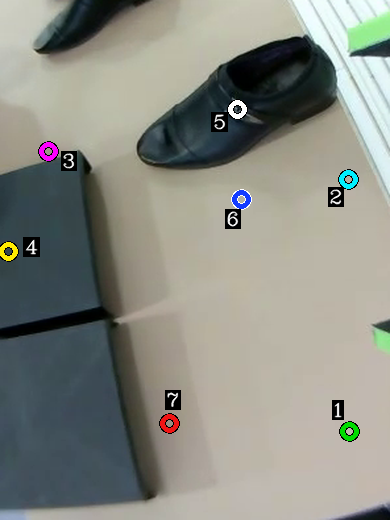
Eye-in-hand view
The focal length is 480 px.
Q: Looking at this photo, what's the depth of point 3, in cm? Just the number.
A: 71.8
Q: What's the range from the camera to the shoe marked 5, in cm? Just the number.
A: 51.2
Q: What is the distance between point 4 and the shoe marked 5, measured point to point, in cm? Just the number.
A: 33.8
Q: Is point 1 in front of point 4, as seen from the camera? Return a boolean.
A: True
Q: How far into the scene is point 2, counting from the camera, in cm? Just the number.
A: 52.6
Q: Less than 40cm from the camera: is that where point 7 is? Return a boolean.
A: False
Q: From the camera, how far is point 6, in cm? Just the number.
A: 57.4
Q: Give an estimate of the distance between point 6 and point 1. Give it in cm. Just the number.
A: 29.9
